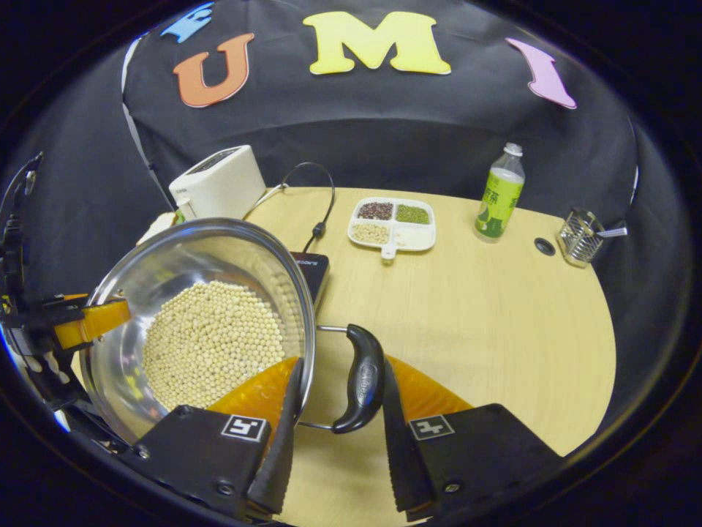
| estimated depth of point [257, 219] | 49.4 centimeters |
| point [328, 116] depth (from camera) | 49.9 centimeters |
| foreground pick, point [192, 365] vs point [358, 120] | point [192, 365] |
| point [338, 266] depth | 38.9 centimeters |
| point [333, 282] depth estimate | 36.8 centimeters |
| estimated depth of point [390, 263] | 38.6 centimeters |
